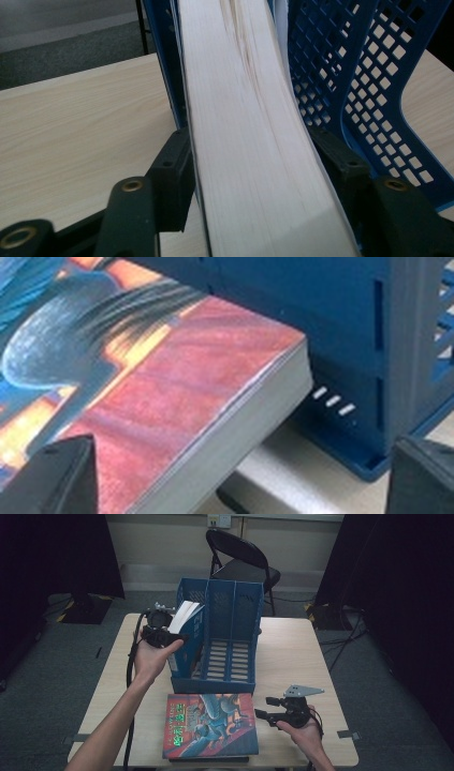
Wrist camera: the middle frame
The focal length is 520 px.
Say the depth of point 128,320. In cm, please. 16.1
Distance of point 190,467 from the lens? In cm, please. 12.4
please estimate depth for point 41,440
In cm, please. 13.8
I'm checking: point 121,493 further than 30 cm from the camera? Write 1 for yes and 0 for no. 0
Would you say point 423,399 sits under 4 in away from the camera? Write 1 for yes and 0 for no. 0
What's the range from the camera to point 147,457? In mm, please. 124
